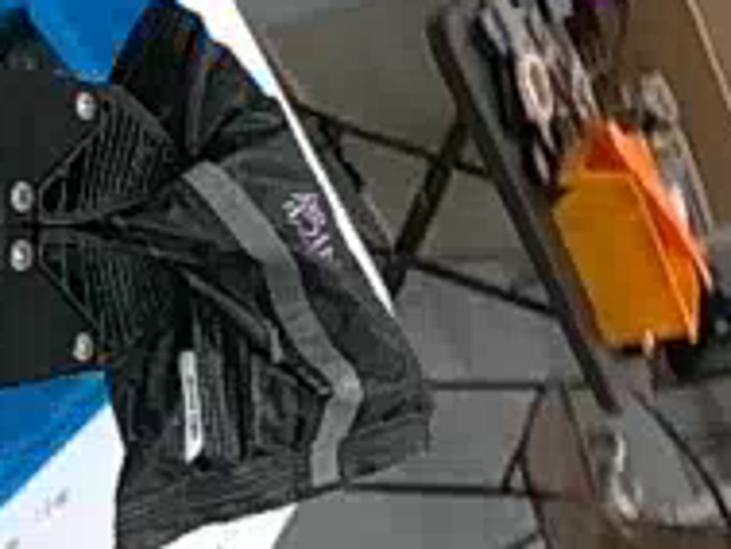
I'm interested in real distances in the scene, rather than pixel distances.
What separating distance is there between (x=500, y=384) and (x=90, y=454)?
1926 millimetres

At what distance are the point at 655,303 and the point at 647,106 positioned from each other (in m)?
1.756

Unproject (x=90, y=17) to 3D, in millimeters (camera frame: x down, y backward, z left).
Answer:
(-163, -537, 172)

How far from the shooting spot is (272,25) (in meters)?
2.344

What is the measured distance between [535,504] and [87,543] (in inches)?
57.43

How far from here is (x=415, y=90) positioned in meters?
2.246

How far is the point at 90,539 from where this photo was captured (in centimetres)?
47.4

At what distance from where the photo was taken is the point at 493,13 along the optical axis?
133.8 cm

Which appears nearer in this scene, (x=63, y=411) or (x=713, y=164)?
(x=63, y=411)

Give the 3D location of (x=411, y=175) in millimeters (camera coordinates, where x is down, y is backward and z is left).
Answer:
(-277, -2335, -134)

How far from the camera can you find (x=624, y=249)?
1.357 metres

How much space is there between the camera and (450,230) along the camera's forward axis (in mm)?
2644

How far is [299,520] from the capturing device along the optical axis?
1.870 meters

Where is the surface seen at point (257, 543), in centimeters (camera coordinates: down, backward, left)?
(17.8, -57.9, 7.0)

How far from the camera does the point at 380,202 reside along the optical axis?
2.384 metres

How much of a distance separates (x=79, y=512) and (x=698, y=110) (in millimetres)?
3500

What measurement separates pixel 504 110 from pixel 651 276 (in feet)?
1.211

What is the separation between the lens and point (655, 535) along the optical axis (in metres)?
2.017

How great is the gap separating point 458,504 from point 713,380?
294.4 centimetres
